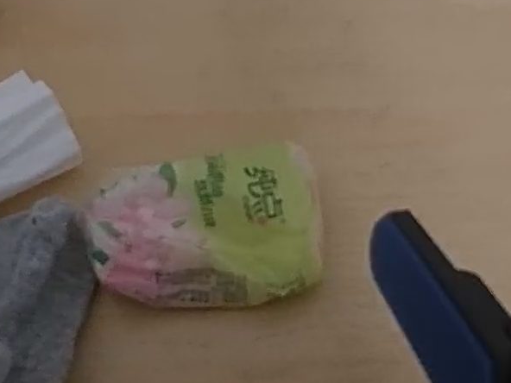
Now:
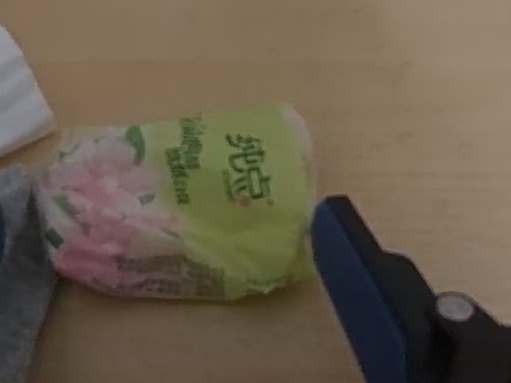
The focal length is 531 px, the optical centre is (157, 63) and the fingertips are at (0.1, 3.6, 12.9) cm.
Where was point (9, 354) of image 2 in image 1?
[54, 351]
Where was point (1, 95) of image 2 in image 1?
[33, 131]
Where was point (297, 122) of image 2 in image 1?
[302, 156]
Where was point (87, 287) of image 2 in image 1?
[127, 298]
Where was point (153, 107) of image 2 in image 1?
[173, 150]
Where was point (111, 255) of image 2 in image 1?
[151, 270]
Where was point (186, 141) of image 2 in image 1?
[211, 174]
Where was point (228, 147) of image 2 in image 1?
[246, 177]
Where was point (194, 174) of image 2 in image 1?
[219, 201]
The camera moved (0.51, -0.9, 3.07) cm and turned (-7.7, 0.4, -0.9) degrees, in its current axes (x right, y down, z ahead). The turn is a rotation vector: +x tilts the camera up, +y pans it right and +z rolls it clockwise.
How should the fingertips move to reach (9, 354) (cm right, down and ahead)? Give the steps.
Match in image 1: (54, 351)
Lens distortion: large, but it has little effect on this depth
Corrected for the turn = (54, 351) rotated by (7.7, -0.4, 0.9) degrees = (53, 263)
Parallax in y = 263 − 354 = -91 px
Pixels from centre = 263 − 63 = 200 px
Depth = (focal length × move down − pixels from centre × move ahead) ÷ parallax = (531 × (-0.9) − 200 × 3.07) ÷ (-91) = (-477.9 − 614) ÷ (-91) = -1091.9 ÷ (-91) = 12.0 cm
Right of the camera ≈ -3.9 cm
Down from the camera ≈ 7.6 cm
Offset = (right, down, depth) − fingertips = (-3.9, 7.6, 12.0) − (0.1, 3.6, 12.9) = (-4.0, 4.0, -0.9) cm
Between the fingers? no
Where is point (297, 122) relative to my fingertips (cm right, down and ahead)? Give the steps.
Match in image 1: (302, 156)
Lens distortion: small
Corrected for the turn = (302, 156) rotated by (7.7, -0.4, 0.9) degrees = (295, 86)
Parallax in y = 86 − 122 = -36 px
Pixels from centre = 86 − 63 = 23 px
Depth = (focal length × move down − pixels from centre × move ahead) ÷ parallax = (531 × (-0.9) − 23 × 3.07) ÷ (-36) = (-477.9 − 70.61) ÷ (-36) = -548.51 ÷ (-36) = 15.2 cm
Right of the camera = (x − centre x) × depth ÷ focal length = (297 − 157) × 15.2 ÷ 531 = 4.0 cm
Down from the camera = (y − centre y) × depth ÷ focal length = (122 − 63) × 15.2 ÷ 531 = 1.7 cm
Offset = (right, down, depth) − fingertips = (4.0, 1.7, 15.2) − (0.1, 3.6, 12.9) = (3.9, -1.9, 2.3) cm
Between the fingers? no
